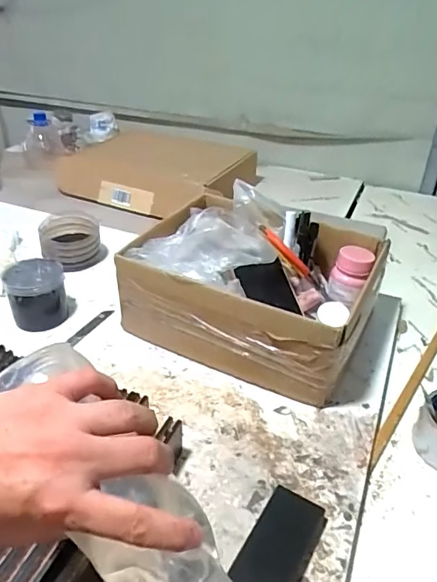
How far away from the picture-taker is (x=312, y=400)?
573 millimetres

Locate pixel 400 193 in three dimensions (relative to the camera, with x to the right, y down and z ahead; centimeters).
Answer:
(46.8, -25.0, 120.0)

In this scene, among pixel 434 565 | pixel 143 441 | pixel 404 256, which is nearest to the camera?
pixel 143 441

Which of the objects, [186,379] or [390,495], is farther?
[186,379]

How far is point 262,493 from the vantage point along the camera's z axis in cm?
47.5

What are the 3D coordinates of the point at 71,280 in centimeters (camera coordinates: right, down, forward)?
(-27.1, -2.0, 86.1)

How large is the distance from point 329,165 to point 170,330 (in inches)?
31.88

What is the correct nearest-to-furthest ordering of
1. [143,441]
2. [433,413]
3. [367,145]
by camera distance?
[143,441] < [433,413] < [367,145]

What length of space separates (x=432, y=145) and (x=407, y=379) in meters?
0.737

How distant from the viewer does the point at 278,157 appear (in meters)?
1.246

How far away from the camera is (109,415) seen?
0.840 ft

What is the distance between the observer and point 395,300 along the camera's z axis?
2.520ft

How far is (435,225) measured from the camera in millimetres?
1029

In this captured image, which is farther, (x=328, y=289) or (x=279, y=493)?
(x=328, y=289)

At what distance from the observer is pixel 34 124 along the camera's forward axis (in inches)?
54.98

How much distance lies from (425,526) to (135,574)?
33.7cm

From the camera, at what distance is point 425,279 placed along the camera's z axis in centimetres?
86.4

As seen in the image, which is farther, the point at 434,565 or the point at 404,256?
the point at 404,256

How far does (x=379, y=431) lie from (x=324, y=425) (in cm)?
6.6

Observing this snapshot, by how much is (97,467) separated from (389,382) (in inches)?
19.16

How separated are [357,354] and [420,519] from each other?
0.231m

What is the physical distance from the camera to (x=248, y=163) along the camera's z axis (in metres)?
1.153

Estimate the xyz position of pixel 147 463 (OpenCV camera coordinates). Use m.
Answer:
(-0.038, 0.093, 0.252)
